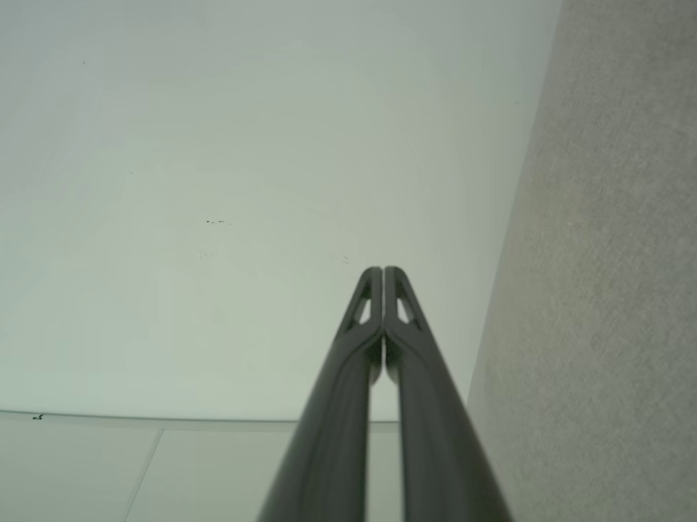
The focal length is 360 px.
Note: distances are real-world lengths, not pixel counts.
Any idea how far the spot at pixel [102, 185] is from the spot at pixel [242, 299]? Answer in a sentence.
From the spot at pixel [102, 185] to the spot at pixel [242, 299] it is 13.4 inches.
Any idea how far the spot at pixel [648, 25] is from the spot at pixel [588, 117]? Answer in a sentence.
From the spot at pixel [648, 25] to the spot at pixel [588, 117] it is 2.6 inches.
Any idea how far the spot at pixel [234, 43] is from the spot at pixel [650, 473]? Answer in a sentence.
From the spot at pixel [234, 43] to the spot at pixel [650, 473] it is 25.5 inches.
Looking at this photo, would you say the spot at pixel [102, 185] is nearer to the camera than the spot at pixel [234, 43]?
Nope
